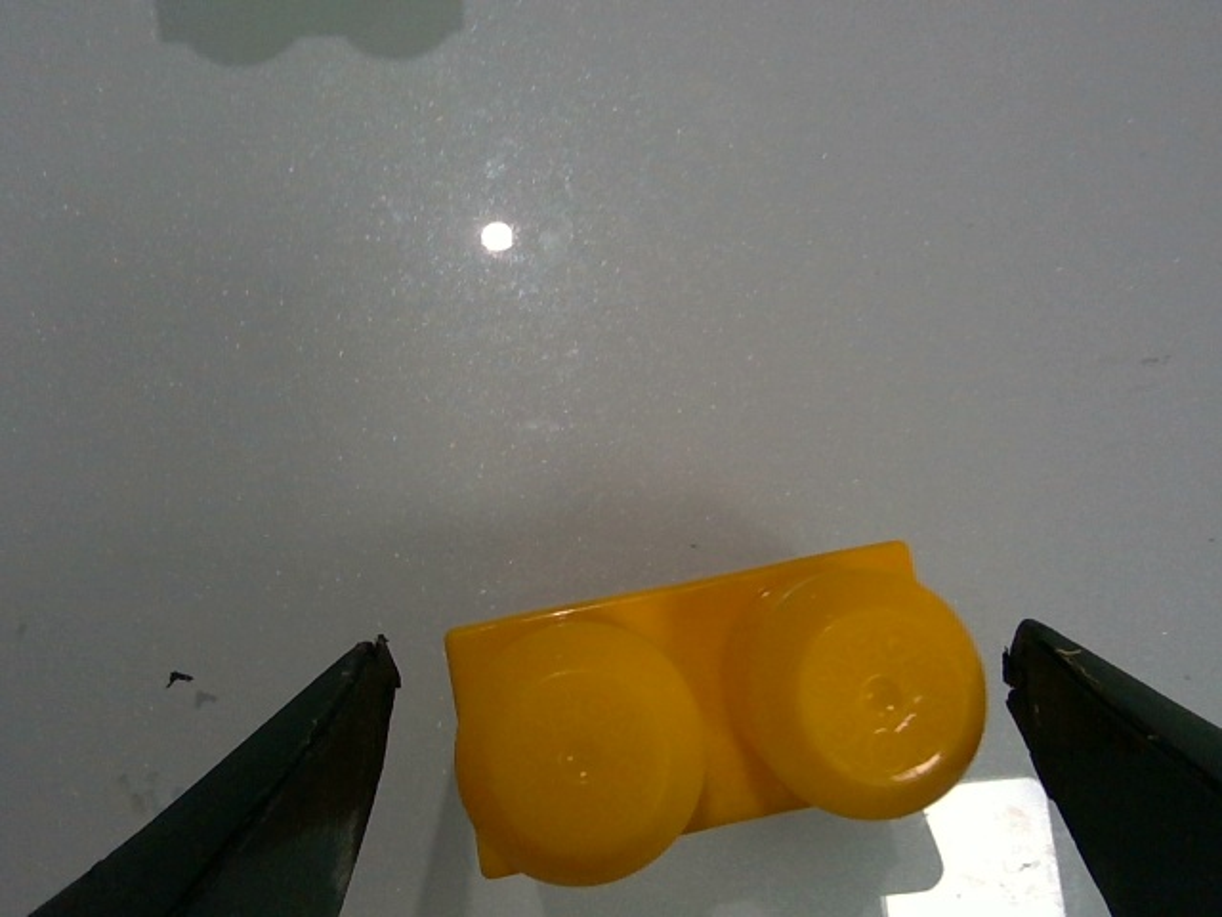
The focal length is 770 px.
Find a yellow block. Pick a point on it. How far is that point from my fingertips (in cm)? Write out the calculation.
Where the fingertips would meet: pixel (677, 630), depth ≈ 10.2 cm
Yellow block: pixel (634, 721), depth ≈ 7.9 cm
Forward = object depth − fingertip depth = 7.9 − 10.2 = -2.3 cm
Right of the fingertips ≈ -0.6 cm
Down from the fingertips ≈ 0.5 cm
Total distance = √(forward² + right² + down²) = √((-2.3)² + (-0.6)² + 0.5²) = 2.4 cm
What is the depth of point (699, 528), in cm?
13.9
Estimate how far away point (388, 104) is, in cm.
15.6
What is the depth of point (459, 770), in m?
0.080
